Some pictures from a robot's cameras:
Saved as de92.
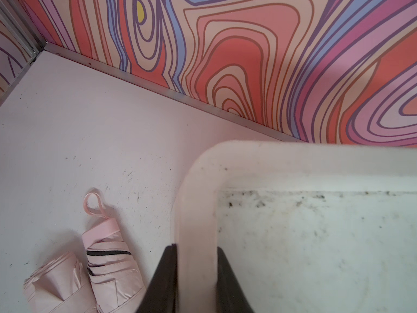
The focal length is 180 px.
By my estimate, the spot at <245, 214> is 4.2 inches from the camera.
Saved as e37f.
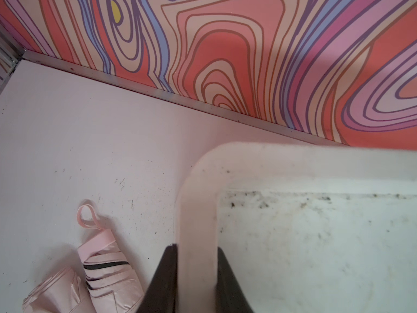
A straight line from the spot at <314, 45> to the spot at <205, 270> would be 12.3 inches long.
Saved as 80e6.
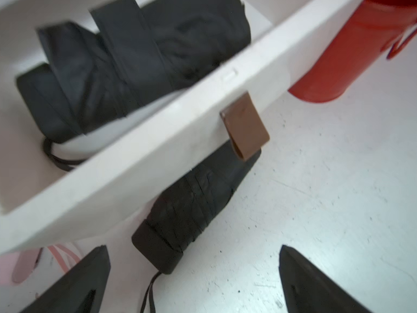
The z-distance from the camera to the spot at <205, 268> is 7.6 inches.
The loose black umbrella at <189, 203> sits 7.1 inches from the camera.
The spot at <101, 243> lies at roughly 7.8 inches from the camera.
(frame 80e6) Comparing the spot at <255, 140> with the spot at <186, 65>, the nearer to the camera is the spot at <255, 140>.
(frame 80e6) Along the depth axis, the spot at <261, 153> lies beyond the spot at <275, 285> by 1.7 inches.
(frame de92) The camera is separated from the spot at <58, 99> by 13.4 inches.
